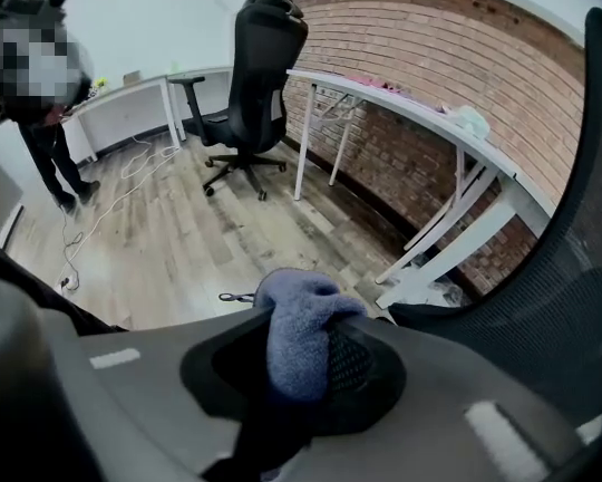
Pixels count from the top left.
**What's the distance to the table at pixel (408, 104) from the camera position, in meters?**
0.289 m

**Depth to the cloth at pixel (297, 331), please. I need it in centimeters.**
8.0 cm

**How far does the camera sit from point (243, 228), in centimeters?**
91.8 cm

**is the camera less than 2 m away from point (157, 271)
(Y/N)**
Y

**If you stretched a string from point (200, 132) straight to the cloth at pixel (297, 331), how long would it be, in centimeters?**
97.9 cm

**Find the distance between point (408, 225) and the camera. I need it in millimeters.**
995 mm

